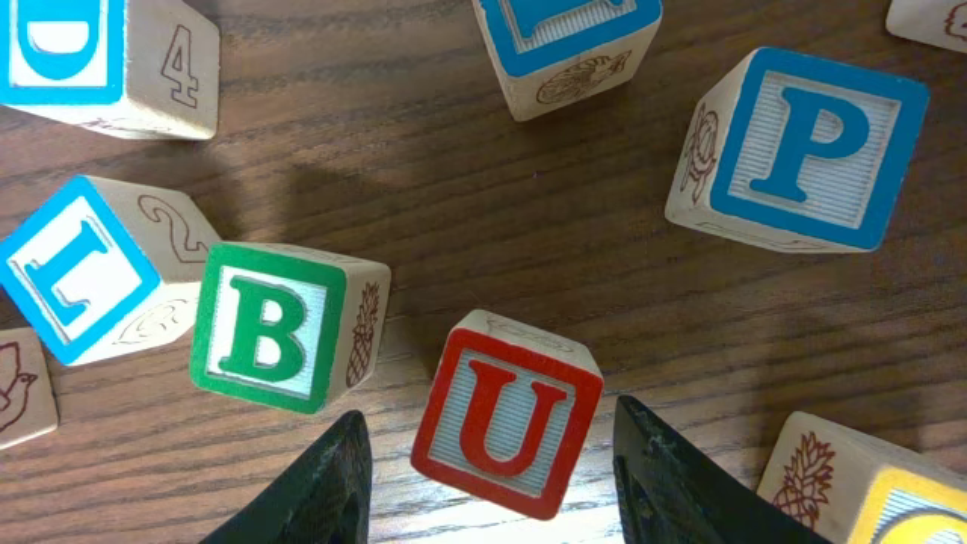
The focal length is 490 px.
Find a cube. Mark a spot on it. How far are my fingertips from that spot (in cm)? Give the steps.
Where the fingertips would meet: at (477, 449), depth ≈ 9.5 cm
Cube: at (515, 393), depth ≈ 9.0 cm
Ahead = object depth − fingertip depth = 9.0 − 9.5 = -0.5 cm
Right of the fingertips ≈ 0.7 cm
Down from the fingertips ≈ -1.2 cm
Straight-line distance = √(ahead² + right² + down²) = √((-0.5)² + 0.7² + (-1.2)²) = 1.5 cm
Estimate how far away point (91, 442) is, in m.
0.136
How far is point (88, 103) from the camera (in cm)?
10.0
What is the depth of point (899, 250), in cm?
11.1
